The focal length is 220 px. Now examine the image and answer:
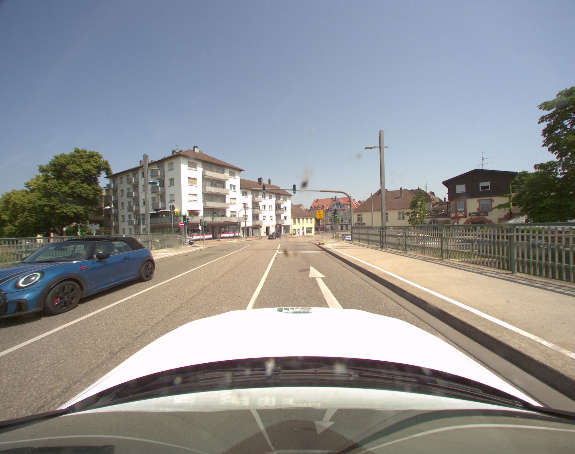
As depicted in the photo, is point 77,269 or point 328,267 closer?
point 77,269

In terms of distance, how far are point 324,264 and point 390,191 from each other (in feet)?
177

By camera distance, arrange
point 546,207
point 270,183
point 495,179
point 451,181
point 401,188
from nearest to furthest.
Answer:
1. point 546,207
2. point 495,179
3. point 451,181
4. point 401,188
5. point 270,183

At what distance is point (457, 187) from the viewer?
123 ft

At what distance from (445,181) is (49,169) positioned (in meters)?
69.8

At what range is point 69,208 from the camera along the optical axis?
37.8 meters

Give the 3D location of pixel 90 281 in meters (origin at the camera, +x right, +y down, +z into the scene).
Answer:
(-4.49, 1.23, 4.81)

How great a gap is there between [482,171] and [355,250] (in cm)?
3711

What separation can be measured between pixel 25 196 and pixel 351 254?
195 feet

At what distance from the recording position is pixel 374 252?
11.1 meters

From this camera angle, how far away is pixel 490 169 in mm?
34411

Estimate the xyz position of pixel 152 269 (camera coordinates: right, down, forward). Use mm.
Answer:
(-4555, 1412, 7036)

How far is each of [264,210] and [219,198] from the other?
1485 cm

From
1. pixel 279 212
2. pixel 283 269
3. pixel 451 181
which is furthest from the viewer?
pixel 279 212

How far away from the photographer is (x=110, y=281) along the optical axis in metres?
5.30

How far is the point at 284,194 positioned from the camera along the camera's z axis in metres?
63.0

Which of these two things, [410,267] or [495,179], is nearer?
[410,267]

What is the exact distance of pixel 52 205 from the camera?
3660 centimetres

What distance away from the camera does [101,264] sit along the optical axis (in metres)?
5.10

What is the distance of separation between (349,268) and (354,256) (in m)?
2.09

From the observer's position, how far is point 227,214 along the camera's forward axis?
44.8 meters

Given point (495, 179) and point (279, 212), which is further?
point (279, 212)

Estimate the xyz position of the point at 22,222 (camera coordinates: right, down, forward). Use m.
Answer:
(-49.91, -0.69, 39.85)
